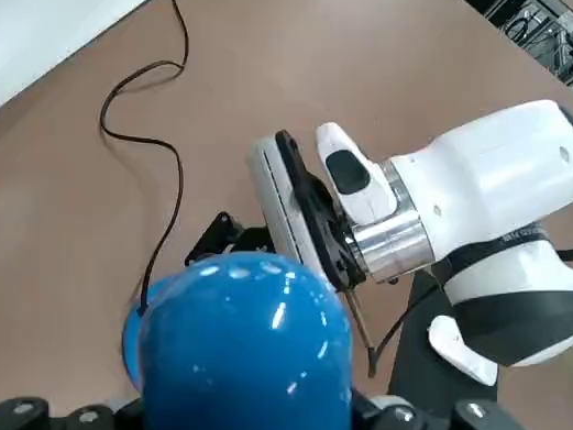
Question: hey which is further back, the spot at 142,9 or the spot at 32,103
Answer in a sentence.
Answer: The spot at 142,9, it's more distant.

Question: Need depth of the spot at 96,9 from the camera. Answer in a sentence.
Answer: It's 57.0 centimetres away.

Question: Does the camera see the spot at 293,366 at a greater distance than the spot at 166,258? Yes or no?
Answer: no

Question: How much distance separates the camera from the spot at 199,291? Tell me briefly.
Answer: Estimated at 9.9 centimetres.

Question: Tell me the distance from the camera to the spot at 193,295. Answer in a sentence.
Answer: I'd say 10.0 centimetres.

